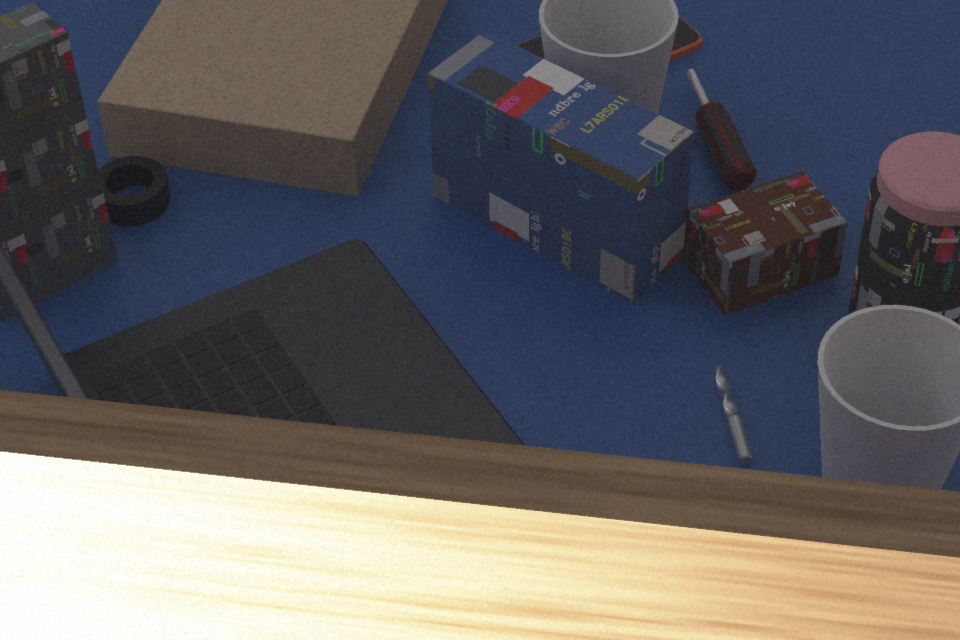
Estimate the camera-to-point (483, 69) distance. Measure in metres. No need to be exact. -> 1.2 m
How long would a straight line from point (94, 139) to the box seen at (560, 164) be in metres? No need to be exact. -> 0.4 m
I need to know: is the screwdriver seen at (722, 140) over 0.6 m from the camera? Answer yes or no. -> yes
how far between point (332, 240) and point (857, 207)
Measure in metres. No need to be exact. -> 0.3 m
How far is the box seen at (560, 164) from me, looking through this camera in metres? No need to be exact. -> 1.1 m
